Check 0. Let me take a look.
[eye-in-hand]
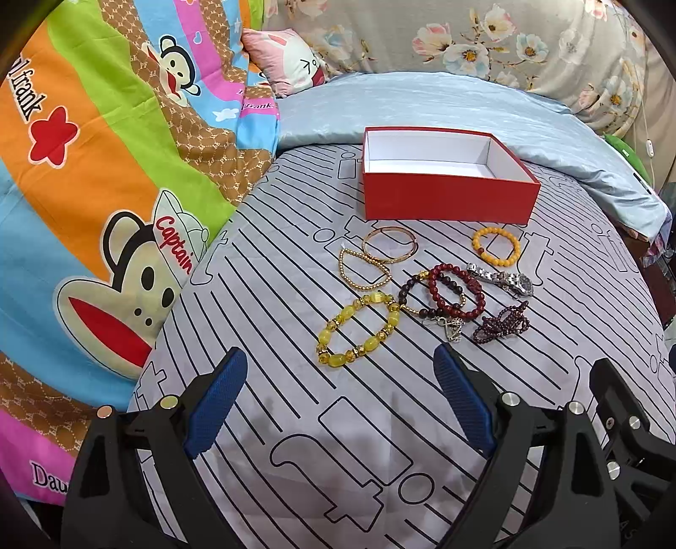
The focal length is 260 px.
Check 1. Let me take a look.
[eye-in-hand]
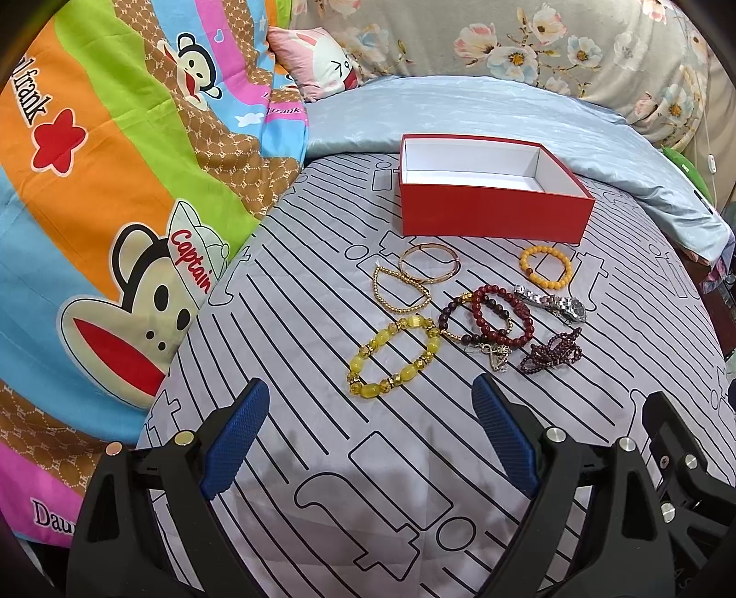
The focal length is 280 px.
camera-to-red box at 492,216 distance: 27.2cm.
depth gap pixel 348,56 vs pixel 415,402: 65.4cm.
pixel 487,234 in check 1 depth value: 29.2cm.
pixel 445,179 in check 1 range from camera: 39.1cm.
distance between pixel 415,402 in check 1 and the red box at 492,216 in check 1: 20.5cm.
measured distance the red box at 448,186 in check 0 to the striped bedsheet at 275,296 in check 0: 22.3cm.
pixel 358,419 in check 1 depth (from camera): 19.0cm.
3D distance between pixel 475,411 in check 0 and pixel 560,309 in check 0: 22.8cm.
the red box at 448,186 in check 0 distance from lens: 26.2cm.
